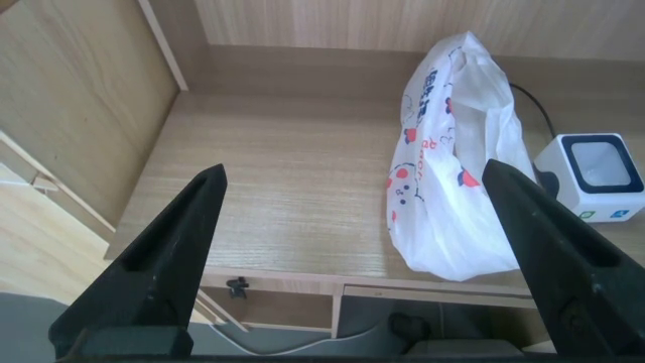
Looking at this photo, is the spot at (600,270) or the spot at (16,313) farther from where the picture was taken? -> The spot at (16,313)
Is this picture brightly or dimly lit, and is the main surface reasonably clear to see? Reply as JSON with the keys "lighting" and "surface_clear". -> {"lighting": "bright", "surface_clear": true}
closer one? the spot at (36,275) / the bag at (454,171) -> The bag at (454,171)
The spot at (110,171) or the spot at (48,61), farther from camera? -> The spot at (110,171)
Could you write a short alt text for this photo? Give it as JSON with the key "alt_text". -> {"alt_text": "Black gripper fingers over a light wooden desk holding a white printed plastic bag and a small white box with a dark-framed window"}
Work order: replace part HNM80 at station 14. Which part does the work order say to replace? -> HNM80
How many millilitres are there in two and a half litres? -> 2,500 millilitres
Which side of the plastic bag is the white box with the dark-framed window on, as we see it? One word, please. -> Right
